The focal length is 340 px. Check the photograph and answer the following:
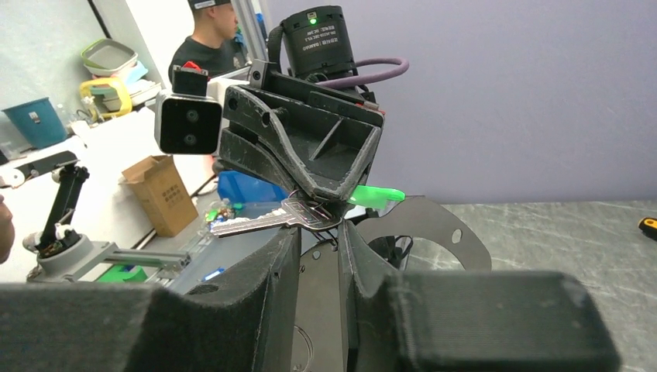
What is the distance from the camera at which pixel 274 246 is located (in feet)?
0.358

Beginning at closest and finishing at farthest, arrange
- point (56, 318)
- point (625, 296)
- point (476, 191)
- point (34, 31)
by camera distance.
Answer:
point (56, 318) < point (625, 296) < point (476, 191) < point (34, 31)

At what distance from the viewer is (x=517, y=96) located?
0.619 m

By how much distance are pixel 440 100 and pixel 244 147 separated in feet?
1.787

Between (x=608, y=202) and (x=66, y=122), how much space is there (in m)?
3.042

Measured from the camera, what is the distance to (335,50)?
27.3cm

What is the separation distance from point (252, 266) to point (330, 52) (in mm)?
224

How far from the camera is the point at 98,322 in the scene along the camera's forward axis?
31 mm

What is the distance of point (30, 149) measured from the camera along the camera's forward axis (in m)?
2.145

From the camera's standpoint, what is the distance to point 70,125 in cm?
230.3

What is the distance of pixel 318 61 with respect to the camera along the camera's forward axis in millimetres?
272

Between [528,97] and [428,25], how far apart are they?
0.226 meters

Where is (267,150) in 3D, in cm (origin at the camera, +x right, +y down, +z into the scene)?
(-4.0, -2.0, 19.9)

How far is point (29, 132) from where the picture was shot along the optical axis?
2081mm

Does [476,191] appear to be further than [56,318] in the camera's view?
Yes

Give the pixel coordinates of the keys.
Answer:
[256,222]

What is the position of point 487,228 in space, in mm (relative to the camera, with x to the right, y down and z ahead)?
(299, 85, 654)

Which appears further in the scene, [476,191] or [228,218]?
[228,218]
